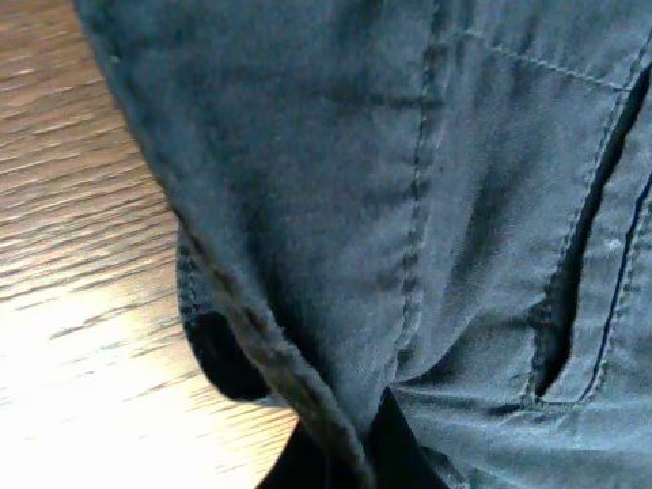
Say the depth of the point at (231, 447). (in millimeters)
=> Estimated at 113 mm.
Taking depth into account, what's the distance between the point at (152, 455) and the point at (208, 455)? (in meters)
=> Estimated: 0.013 m.
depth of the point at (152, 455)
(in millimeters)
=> The camera is 110 mm from the point at (152, 455).
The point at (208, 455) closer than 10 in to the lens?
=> yes
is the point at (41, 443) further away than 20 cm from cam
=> no
